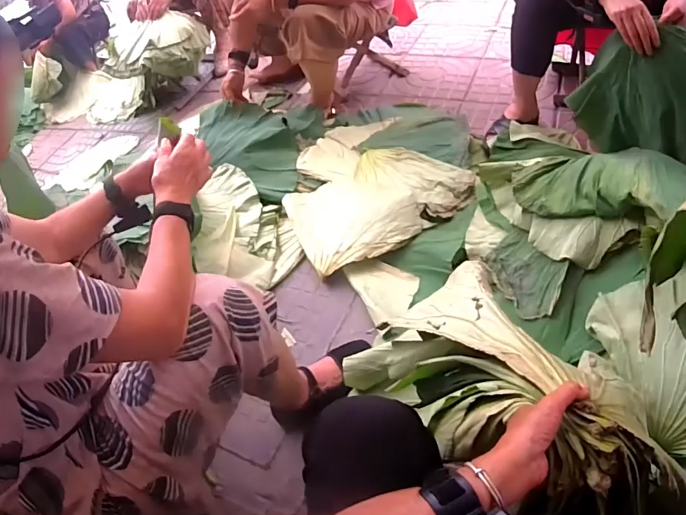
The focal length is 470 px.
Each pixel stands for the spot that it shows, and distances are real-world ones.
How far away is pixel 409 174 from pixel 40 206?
930 mm

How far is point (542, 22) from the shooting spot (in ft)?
3.091

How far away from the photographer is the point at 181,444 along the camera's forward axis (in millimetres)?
545

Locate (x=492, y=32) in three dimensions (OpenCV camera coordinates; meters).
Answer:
(0.598, -0.895, 1.657)

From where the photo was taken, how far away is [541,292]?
2.725 feet

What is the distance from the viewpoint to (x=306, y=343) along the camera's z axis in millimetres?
988

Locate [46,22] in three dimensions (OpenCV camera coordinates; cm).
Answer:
(-156.6, -116.1, 184.9)

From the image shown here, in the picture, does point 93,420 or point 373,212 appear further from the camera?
point 373,212

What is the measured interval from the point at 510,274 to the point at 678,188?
0.374 metres

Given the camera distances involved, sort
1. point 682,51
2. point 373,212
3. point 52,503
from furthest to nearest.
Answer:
point 373,212, point 682,51, point 52,503

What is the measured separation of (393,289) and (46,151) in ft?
6.266

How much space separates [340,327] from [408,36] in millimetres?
1334

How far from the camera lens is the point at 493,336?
0.486m

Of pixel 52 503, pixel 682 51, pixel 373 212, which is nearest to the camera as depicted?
pixel 52 503

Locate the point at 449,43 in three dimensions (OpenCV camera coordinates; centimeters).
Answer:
(41.3, -83.2, 166.3)

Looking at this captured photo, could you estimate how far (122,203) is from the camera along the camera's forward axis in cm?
72.1

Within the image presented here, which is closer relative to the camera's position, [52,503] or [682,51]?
[52,503]

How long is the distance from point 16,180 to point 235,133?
657mm

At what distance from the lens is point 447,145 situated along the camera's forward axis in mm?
1220

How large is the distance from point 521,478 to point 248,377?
0.397 m

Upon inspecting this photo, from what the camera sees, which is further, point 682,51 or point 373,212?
point 373,212

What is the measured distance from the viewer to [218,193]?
1.262 m

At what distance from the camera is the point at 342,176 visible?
4.020 ft
